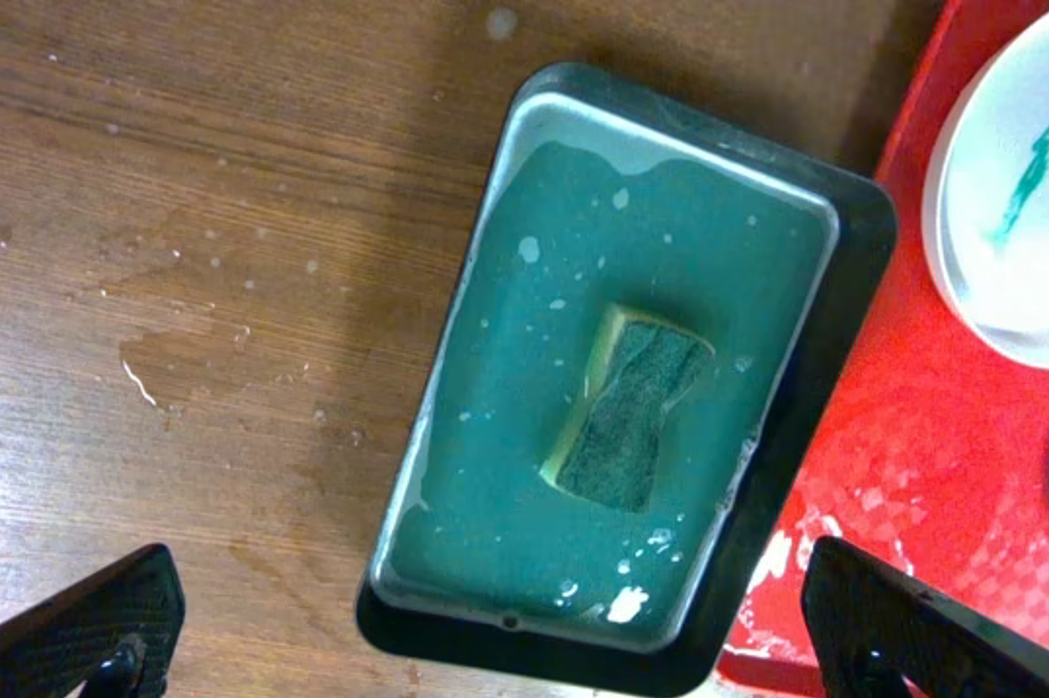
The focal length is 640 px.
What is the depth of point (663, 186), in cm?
29.8
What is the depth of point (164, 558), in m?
0.092
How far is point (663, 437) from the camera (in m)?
0.326
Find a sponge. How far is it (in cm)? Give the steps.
Position in the image: (648, 361)
Edge pixels: (591, 500), (664, 321)
Size in the image = sqrt((664 - 591)^2 + (500 - 321)^2) = 193 px
Physical size: about 9.7 cm
Depth = focal length * physical size / size in the image = 640 * 9.7 / 193 = 32.2 cm
